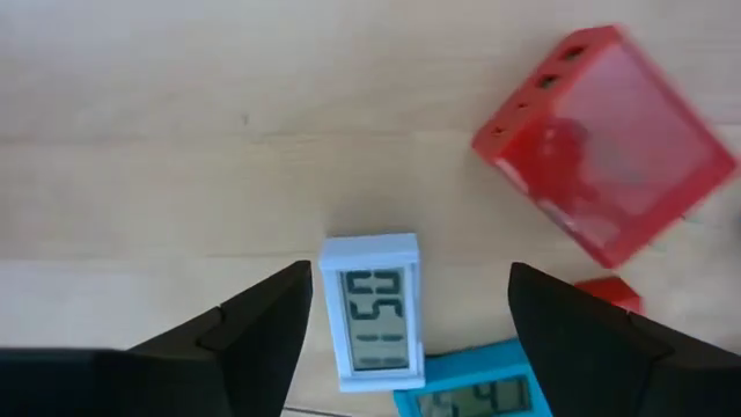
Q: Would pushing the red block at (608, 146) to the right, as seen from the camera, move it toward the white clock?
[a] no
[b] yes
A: a
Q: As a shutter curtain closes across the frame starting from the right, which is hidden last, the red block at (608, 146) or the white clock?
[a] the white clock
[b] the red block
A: a
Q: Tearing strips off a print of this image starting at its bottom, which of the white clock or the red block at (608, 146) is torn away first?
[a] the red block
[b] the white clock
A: b
